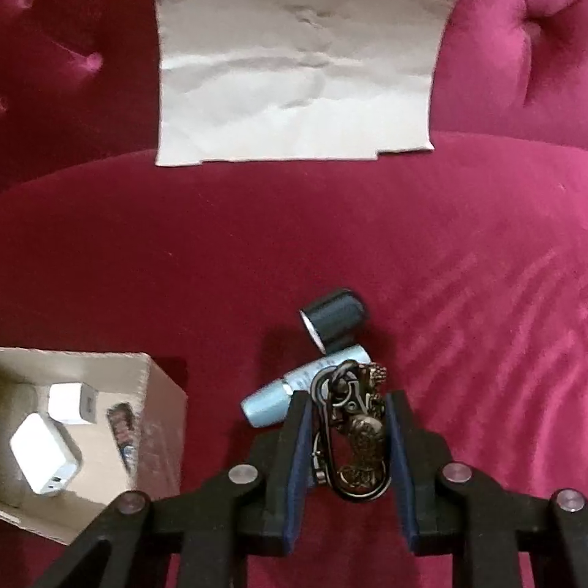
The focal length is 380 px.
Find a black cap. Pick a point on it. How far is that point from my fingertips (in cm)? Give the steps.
Where the fingertips would meet: at (351, 409), depth ≈ 12.9 cm
Black cap: at (334, 317), depth ≈ 24.1 cm
Ahead = object depth − fingertip depth = 24.1 − 12.9 = 11.2 cm
Right of the fingertips ≈ -1.0 cm
Down from the fingertips ≈ -2.9 cm
Distance = √(ahead² + right² + down²) = √(11.2² + (-1.0)² + (-2.9)²) = 11.6 cm
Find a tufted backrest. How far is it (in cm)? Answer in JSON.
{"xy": [562, 46], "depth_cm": 32.9}
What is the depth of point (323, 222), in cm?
32.6
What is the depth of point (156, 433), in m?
0.190
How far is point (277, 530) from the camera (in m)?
0.064
